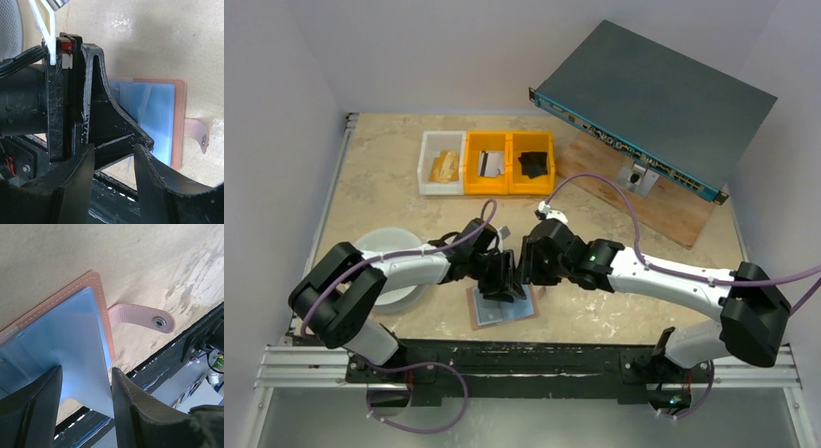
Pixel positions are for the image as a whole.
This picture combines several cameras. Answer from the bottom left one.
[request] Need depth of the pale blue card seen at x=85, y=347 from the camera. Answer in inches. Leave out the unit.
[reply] 5.0
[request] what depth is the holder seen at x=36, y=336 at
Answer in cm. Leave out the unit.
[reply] 11.5
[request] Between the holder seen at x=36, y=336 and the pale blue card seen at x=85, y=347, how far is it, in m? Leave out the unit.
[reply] 0.031
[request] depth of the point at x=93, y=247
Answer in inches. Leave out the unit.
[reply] 4.5
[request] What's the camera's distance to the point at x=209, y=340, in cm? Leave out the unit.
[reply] 41.2
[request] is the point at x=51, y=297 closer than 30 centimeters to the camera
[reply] Yes
